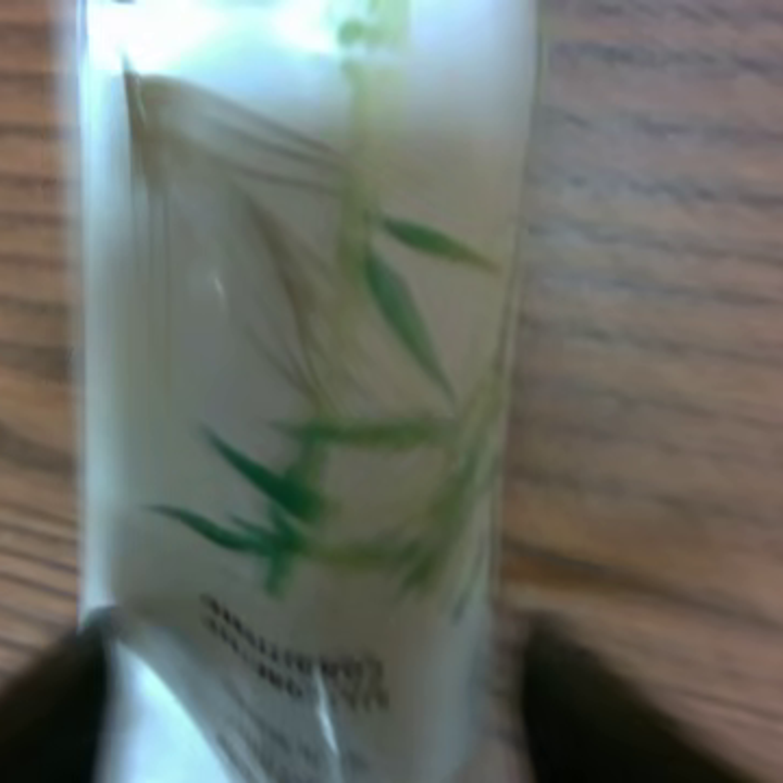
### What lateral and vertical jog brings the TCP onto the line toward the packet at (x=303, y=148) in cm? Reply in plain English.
Shift it 0.1 centimetres left and 6.1 centimetres up.

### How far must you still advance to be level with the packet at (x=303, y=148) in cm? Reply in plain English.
About 2.8 centimetres.

